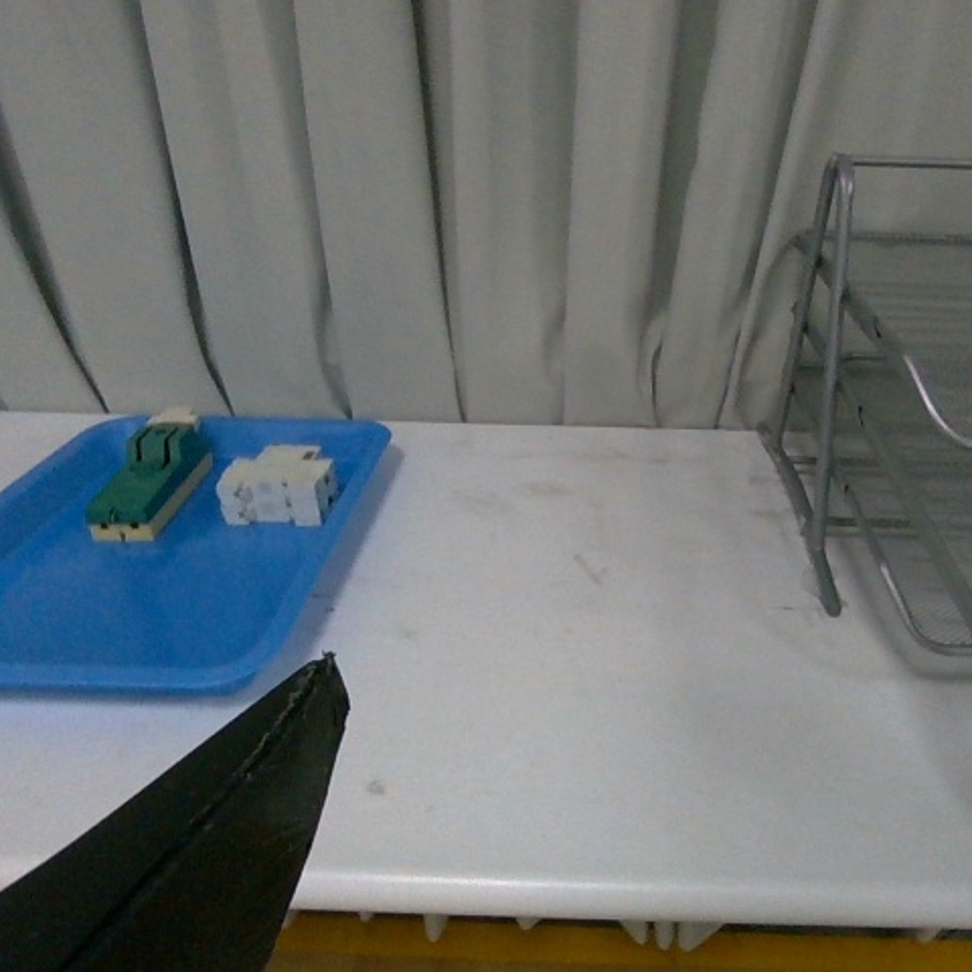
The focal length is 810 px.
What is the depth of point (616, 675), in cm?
48.8
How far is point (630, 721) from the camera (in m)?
0.455
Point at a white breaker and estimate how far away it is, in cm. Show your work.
Position in the image: (288, 484)
Opposite edges: (217, 486), (337, 486)
Apparent size = 337 - 217 = 120 px
True size ≈ 8.7 cm
Depth = focal length * true size / apparent size = 810 * 8.7 / 120 = 58.7 cm
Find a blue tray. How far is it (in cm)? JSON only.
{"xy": [45, 606], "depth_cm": 53.8}
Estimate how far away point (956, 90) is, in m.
0.592
